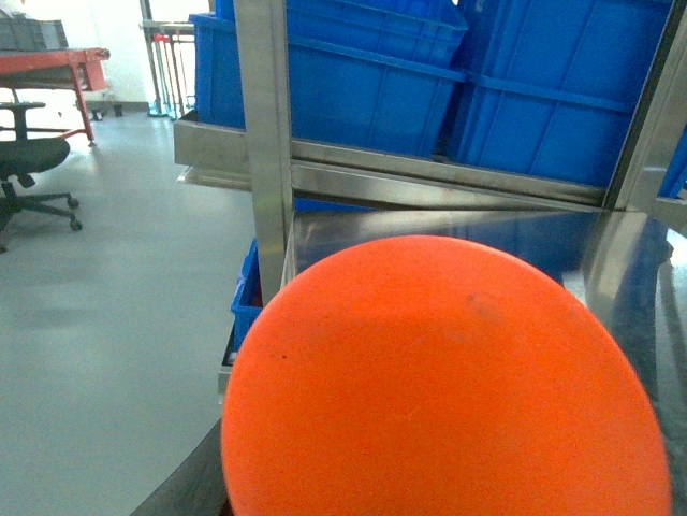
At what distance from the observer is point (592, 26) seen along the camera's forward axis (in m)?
0.681

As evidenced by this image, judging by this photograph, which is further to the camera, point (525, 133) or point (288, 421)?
point (525, 133)

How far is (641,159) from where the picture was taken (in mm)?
712

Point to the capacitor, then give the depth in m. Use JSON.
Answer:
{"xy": [440, 377], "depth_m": 0.063}

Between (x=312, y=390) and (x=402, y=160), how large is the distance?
71.7 centimetres

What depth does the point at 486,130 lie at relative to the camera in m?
0.761

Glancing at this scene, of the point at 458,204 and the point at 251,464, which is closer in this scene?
the point at 251,464

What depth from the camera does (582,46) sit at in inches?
27.41

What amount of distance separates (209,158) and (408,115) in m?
0.363

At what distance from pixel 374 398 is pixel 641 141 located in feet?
2.698

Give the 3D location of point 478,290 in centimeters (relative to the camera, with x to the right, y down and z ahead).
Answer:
(2.1, 0.4, 7.1)

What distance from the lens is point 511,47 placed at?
693 mm

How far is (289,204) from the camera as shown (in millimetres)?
710

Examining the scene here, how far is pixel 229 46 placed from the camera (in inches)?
26.96

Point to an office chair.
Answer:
(33, 162)

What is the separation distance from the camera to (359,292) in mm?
72

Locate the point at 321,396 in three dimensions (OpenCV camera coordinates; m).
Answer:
(-0.005, 0.019, 0.063)
